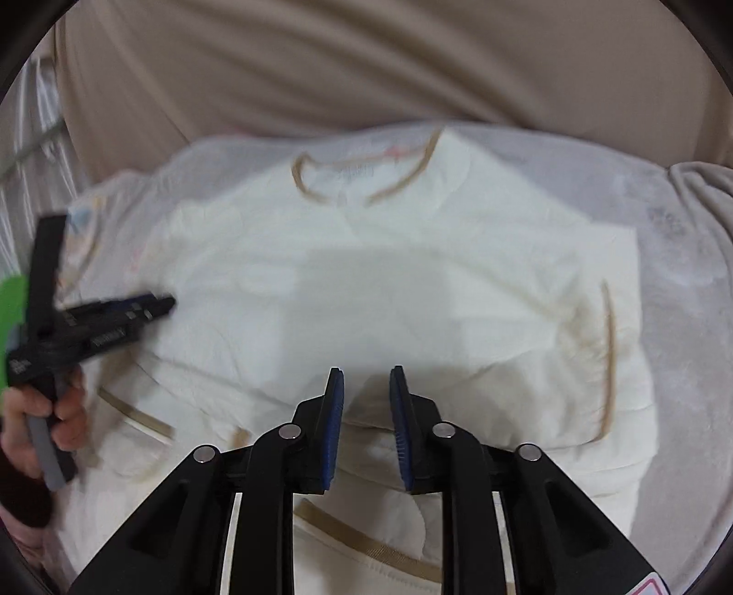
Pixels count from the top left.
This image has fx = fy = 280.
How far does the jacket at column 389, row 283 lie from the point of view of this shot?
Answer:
About 0.196 m from the camera.
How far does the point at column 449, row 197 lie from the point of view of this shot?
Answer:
About 0.219 m from the camera.
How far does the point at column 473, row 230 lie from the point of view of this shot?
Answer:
About 0.197 m from the camera.
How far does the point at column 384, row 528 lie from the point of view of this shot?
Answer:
About 0.104 m from the camera.
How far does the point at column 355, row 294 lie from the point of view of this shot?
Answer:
About 0.200 m from the camera.
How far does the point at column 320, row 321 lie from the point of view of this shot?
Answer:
About 0.193 m from the camera.
